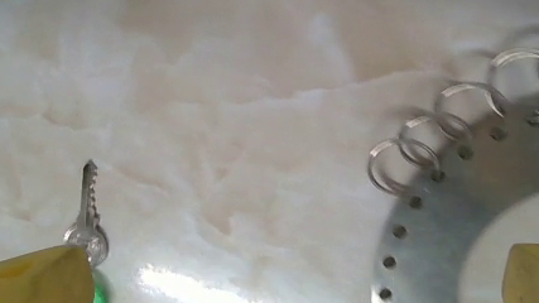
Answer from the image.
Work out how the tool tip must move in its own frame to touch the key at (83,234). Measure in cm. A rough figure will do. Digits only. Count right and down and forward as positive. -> -8, 7, 8
